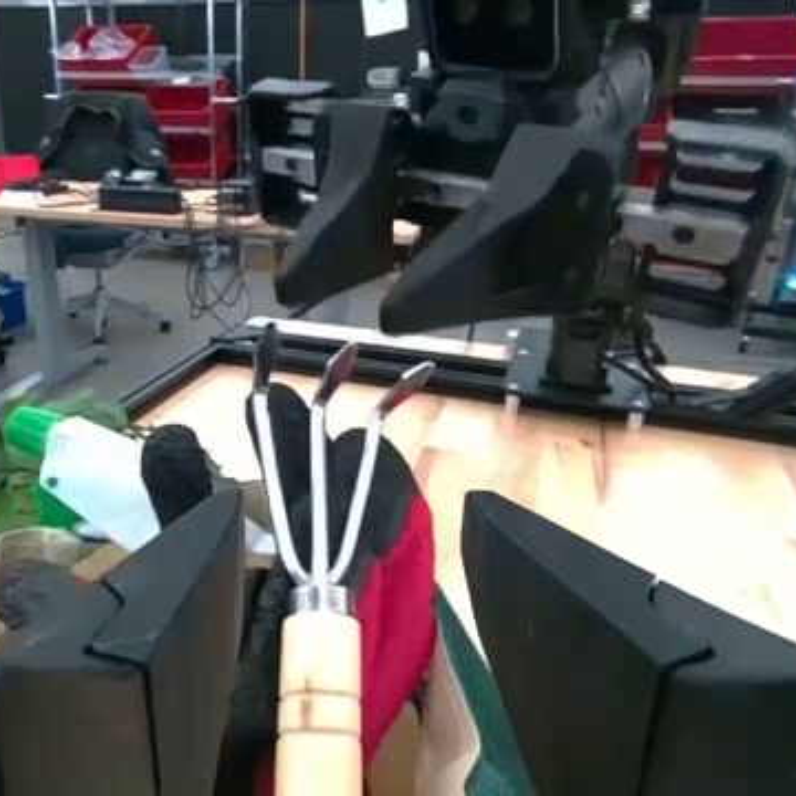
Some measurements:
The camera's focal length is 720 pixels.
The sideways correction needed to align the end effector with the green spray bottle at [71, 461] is 8 cm left.
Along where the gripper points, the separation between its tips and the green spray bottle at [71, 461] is 10 cm.
